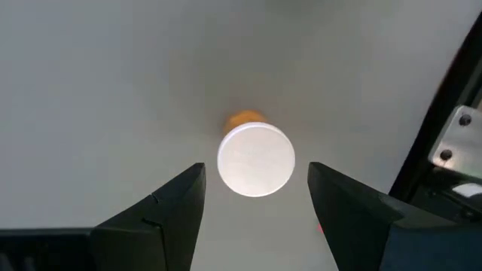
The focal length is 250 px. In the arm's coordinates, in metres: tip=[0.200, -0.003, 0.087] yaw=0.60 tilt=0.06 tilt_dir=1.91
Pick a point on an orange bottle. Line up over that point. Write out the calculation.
Orange bottle: pixel (255, 158)
Where the gripper would land: (257, 147)
Offset right in the picture: about -0.001 m
Offset up in the picture: about -0.007 m
Picture right, in the arm's axes = (cos(yaw), sin(yaw)) = (cos(0.60), sin(0.60)) = (0.825, 0.565)
Picture up, in the arm's axes = (-sin(yaw), cos(yaw)) = (-0.565, 0.825)
Move = offset right * picture right + offset up * picture up = -0.001 * (0.825, 0.565) + (-0.007) * (-0.565, 0.825) = (0.003, -0.006) m
New position = tip + move = (0.200, -0.003) + (0.003, -0.006) = (0.203, -0.009) m
Distance to move = sqrt(0.003^2 + (-0.006)^2) = 0.007 m
Lined up before the move (within 0.02 m)? 0.007 < 0.02, so yes
